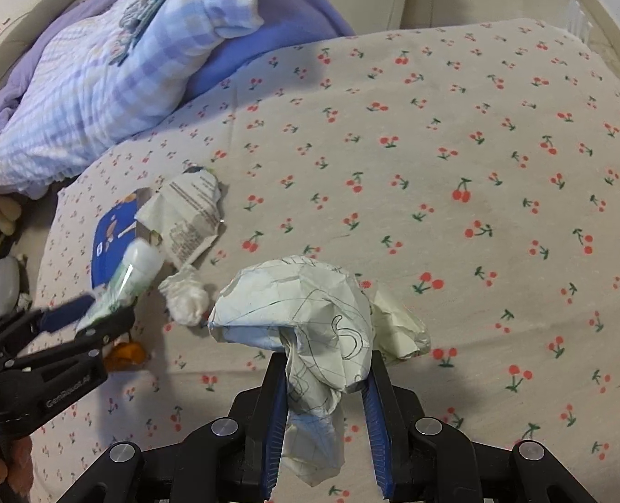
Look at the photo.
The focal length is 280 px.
what depth is pixel (374,49) at
1. 47.8 cm
2. 26.6 cm
2.
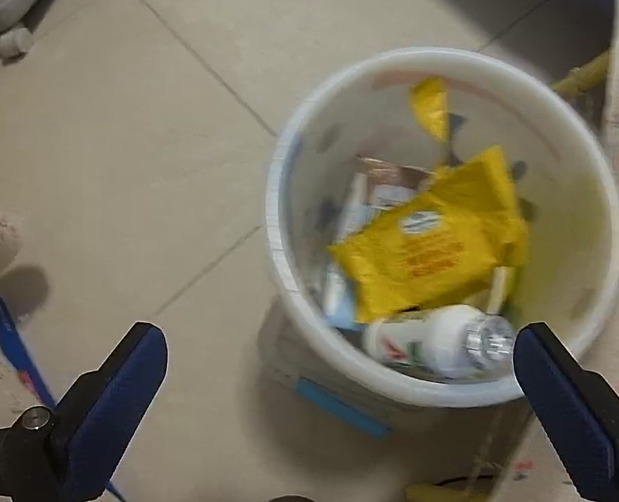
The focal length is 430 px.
what depth is pixel (591,171) at
1. 19.2 cm
2. 10.5 cm
3. 5.7 cm
1.
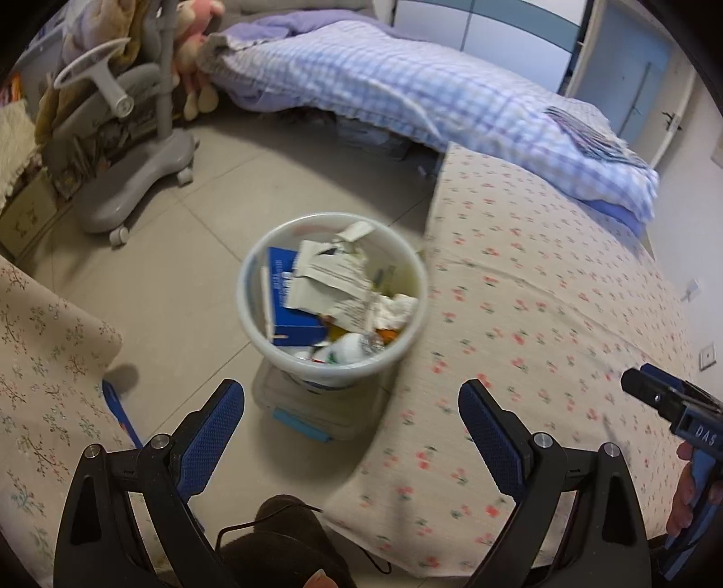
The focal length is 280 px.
what depth is pixel (430,86) at
1. 48.1 cm
2. 22.0 cm
3. 10.1 cm
4. 105.0 cm
1.
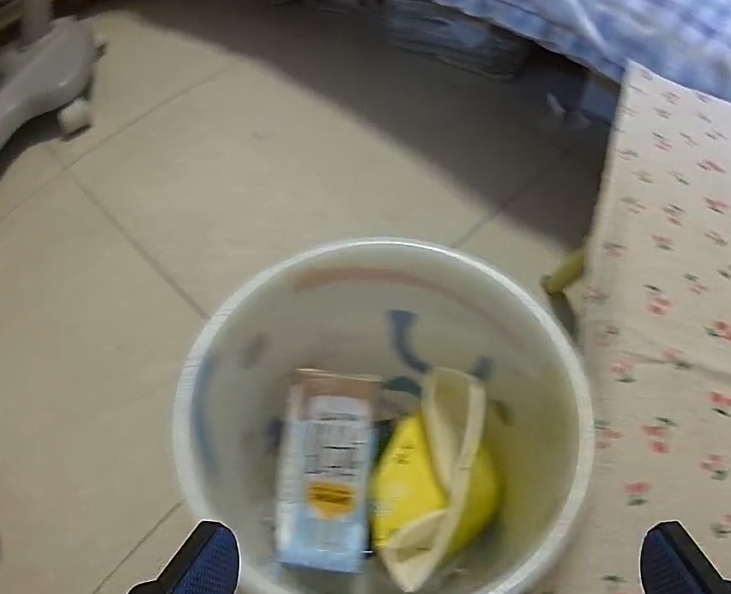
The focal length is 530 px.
what depth is pixel (321,135) at
1. 80.0 cm
2. 141.4 cm
1.
